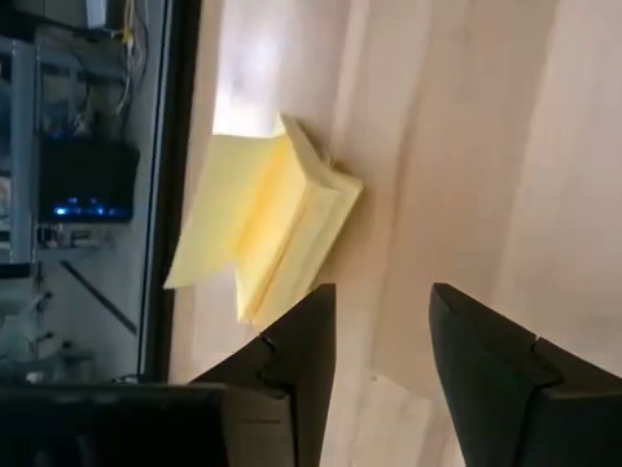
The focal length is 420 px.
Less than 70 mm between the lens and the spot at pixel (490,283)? no
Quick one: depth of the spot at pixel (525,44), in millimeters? 140 mm
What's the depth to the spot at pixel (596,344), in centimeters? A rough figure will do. 12 cm
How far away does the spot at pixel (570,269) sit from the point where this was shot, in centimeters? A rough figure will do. 13 cm
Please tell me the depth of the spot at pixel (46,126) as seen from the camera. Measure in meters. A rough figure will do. 2.43 m
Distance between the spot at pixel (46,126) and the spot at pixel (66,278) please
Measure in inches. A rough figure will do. 57 in
